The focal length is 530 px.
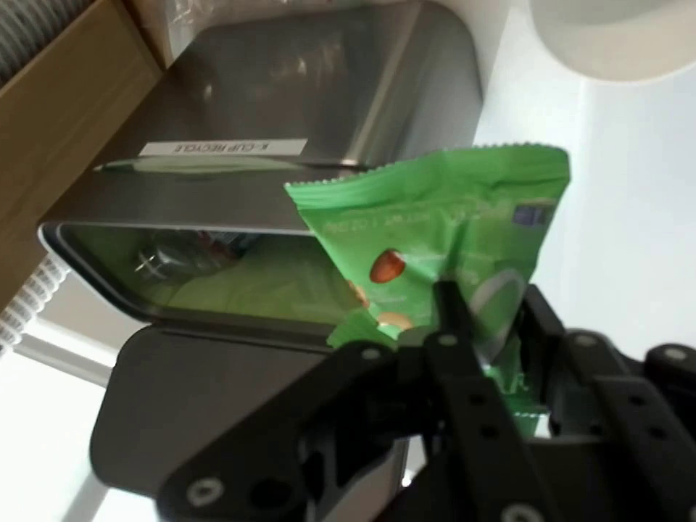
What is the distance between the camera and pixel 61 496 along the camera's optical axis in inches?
42.15

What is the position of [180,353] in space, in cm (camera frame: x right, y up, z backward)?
(-11.9, -6.6, -39.1)

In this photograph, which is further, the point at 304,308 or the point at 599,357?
the point at 304,308

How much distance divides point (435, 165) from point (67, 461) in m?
1.140

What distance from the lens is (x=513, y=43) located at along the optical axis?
0.378 metres

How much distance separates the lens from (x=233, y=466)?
88 millimetres

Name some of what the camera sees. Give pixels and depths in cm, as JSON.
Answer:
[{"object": "green packets", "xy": [441, 225], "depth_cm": 15.4}]

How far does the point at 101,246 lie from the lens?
1.237ft

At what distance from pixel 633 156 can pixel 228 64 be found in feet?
1.070

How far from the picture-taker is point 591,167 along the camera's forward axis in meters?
0.442

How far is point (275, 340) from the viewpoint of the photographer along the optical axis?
14.45 inches

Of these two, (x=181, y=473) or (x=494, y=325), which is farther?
(x=494, y=325)

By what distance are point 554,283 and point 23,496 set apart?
1.054 metres

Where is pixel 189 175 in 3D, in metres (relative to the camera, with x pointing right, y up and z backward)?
(-0.090, 0.049, -0.313)

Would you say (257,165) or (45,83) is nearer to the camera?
(257,165)

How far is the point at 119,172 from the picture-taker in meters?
0.339

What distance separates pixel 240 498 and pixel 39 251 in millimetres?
364

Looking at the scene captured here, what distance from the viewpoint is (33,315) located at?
41.2 centimetres
